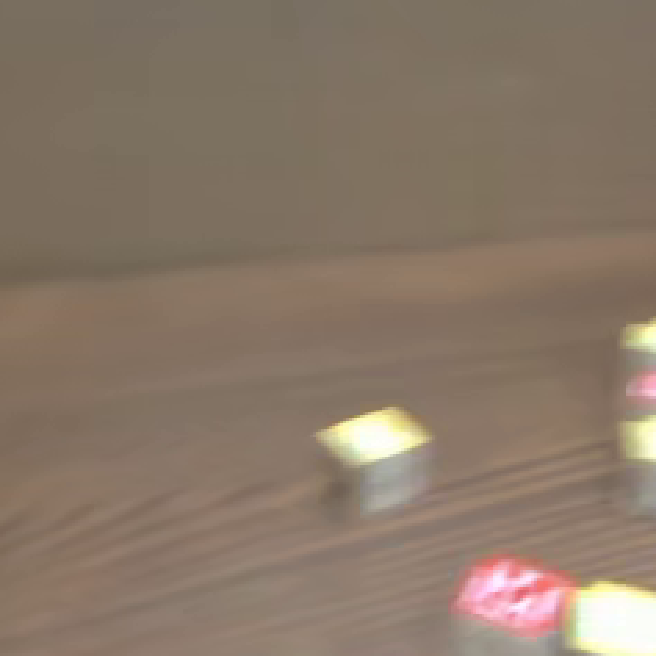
<question>Width of the yellow cube located at 377,447 please. No need to be exact. Say it as you would aloud.</question>
<answer>four centimetres</answer>
<question>Which of the yellow block located at 624,621 or the yellow cube located at 377,447 is the shorter distance from the camera?</question>
<answer>the yellow block</answer>
